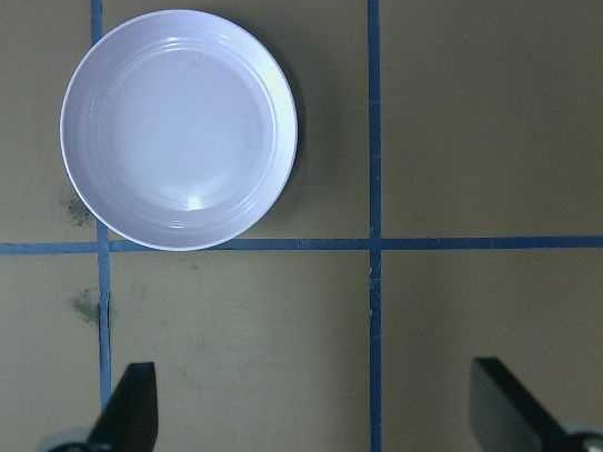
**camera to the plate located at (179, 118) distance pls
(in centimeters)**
~44 cm.

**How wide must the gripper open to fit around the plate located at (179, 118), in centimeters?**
~20 cm.

